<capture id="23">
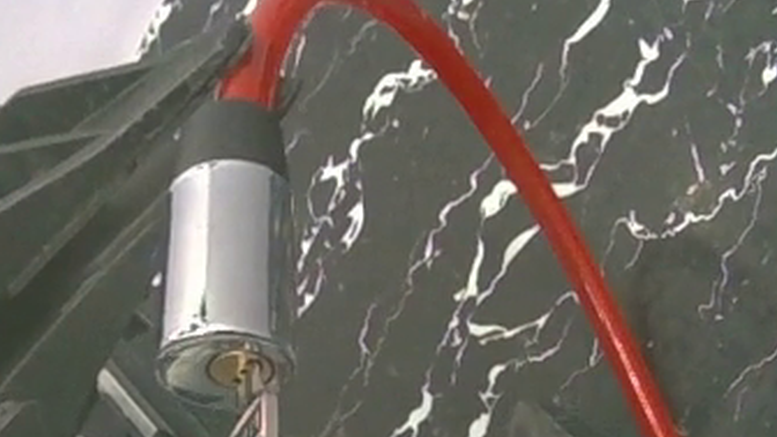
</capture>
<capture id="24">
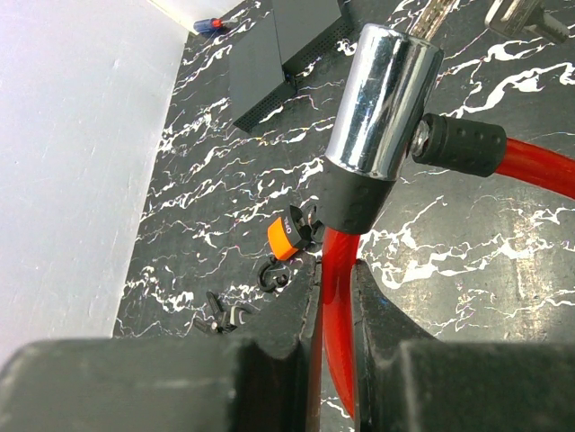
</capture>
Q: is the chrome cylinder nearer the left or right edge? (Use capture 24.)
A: right
